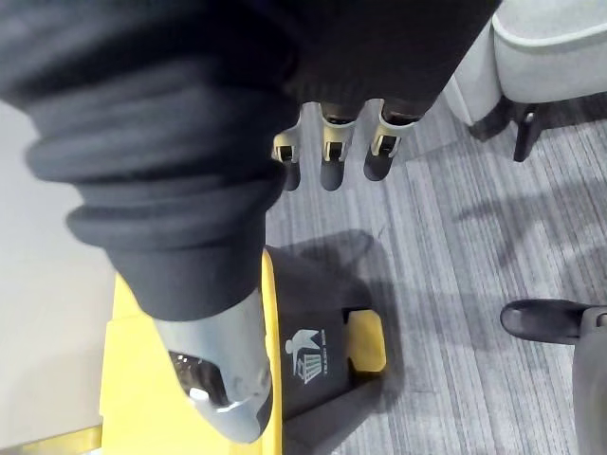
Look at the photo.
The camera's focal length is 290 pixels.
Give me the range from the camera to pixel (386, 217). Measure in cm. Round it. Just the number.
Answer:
68
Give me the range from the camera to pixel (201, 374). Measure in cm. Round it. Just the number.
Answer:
7
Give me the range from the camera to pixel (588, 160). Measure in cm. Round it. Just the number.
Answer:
50
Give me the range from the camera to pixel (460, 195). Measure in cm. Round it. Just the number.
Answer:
60
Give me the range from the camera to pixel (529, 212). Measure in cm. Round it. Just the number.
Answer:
53
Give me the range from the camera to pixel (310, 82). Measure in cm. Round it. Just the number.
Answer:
7
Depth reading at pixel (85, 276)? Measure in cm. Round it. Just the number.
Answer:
45
